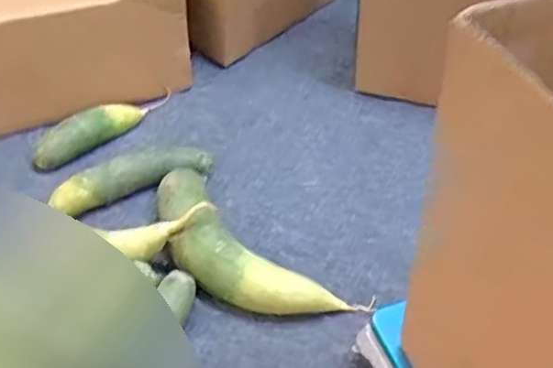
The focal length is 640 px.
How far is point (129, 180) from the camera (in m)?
0.825
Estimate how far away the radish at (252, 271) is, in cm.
75.0
